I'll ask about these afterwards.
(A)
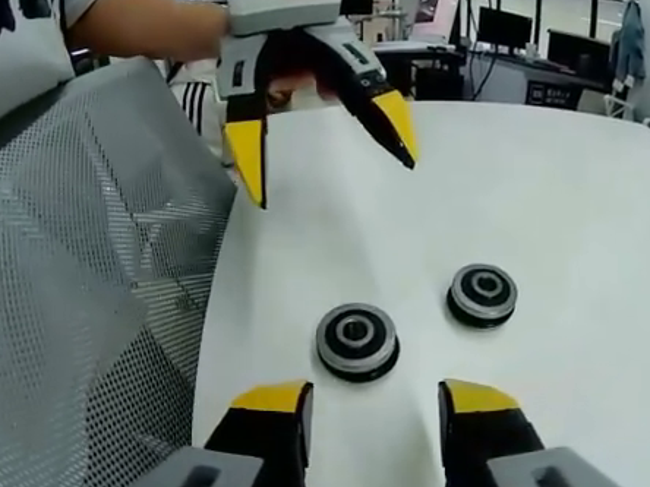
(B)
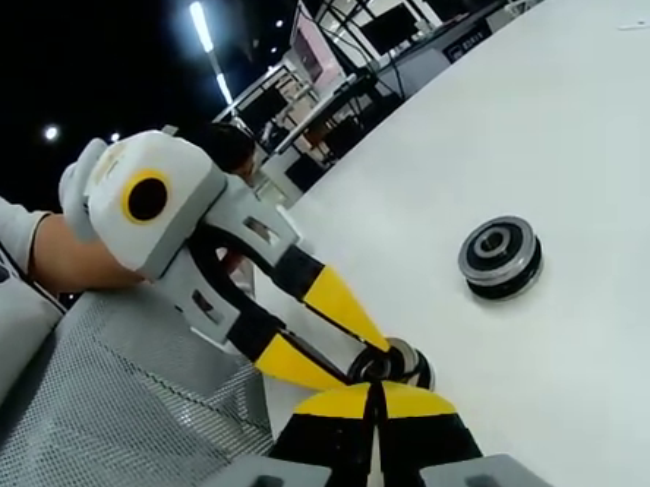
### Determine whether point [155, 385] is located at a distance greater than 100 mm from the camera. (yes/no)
Yes

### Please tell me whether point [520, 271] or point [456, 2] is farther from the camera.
point [456, 2]

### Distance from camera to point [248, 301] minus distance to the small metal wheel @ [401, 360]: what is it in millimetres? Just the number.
34

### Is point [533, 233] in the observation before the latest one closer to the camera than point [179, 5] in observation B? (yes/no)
Yes

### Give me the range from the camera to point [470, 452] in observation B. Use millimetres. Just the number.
56

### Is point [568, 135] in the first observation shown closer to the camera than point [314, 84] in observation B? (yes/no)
Yes

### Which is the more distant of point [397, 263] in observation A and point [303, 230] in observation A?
point [303, 230] in observation A

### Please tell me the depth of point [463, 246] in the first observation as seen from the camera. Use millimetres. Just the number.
221

